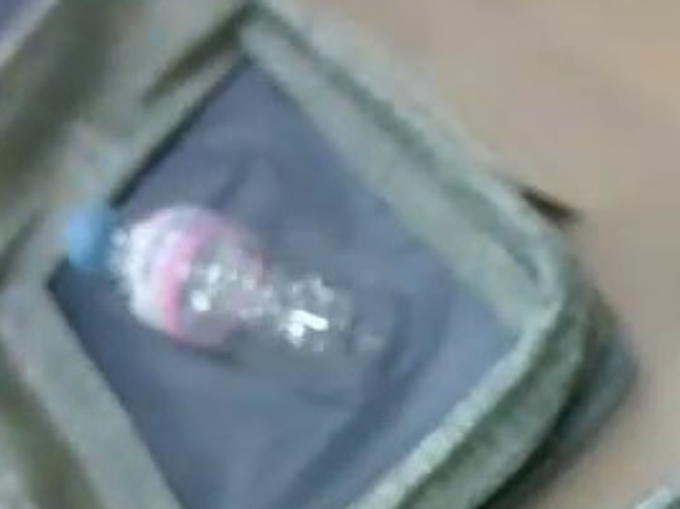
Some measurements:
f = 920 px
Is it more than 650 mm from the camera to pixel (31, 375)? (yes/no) no
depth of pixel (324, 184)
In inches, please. The camera is 17 in from pixel (324, 184).
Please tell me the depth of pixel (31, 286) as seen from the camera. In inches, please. 19 in.
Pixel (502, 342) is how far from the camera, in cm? 35 cm, roughly.
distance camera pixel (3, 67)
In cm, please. 42 cm.
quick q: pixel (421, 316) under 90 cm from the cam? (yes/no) yes
